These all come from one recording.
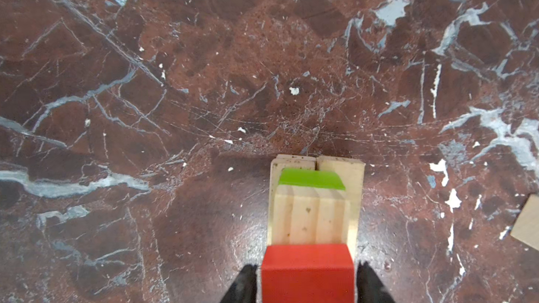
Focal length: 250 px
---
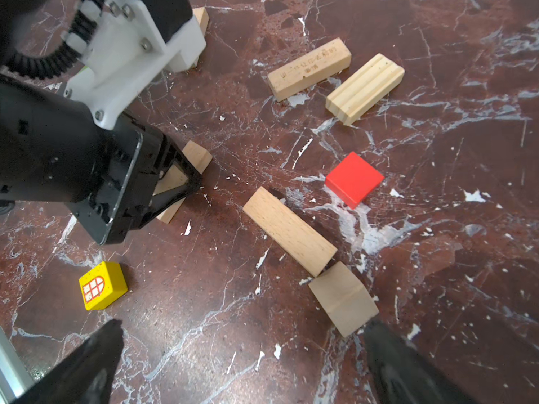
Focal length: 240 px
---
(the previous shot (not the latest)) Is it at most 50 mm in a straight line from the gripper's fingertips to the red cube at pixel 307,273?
Yes.

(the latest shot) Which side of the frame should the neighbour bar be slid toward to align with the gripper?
Left.

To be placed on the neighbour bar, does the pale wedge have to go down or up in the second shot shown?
Up.

